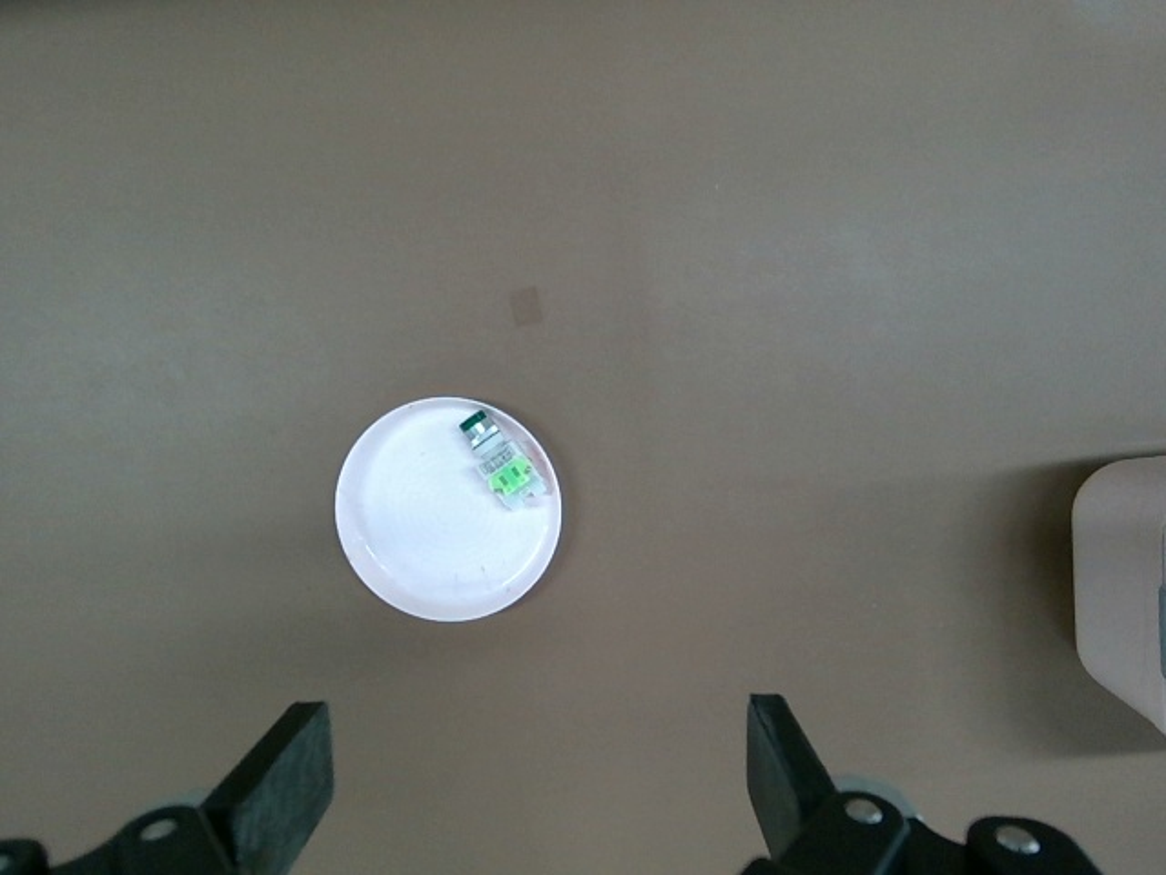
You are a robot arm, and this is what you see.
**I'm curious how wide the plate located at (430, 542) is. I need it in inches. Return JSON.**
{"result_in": 7}

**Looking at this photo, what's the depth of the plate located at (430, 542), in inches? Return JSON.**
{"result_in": 23}

